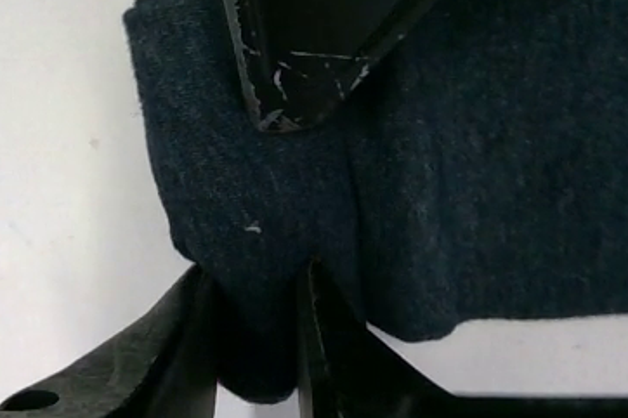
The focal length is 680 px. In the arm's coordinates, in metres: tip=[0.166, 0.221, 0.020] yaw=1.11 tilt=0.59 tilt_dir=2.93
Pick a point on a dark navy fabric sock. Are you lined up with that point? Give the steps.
Dark navy fabric sock: pixel (590, 139)
Where the gripper would land: (258, 273)
Gap right in the image ≈ 0.067 m
Gap up in the image ≈ 0.031 m
Image right, in the arm's axes = (cos(yaw), sin(yaw)) = (cos(1.11), sin(1.11)) = (0.445, 0.896)
Image up, in the arm's axes = (-sin(yaw), cos(yaw)) = (-0.896, 0.445)
Move = gap right · image right + gap up · image up = 0.067 · (0.445, 0.896) + 0.031 · (-0.896, 0.445) = (0.002, 0.074) m
Target = tip + move = (0.166, 0.221) + (0.002, 0.074) = (0.168, 0.295) m
Distance to move = √(0.002² + 0.074²) = 0.074 m
Lined up (within 0.02 m)? 0.074 ≥ 0.02, so no
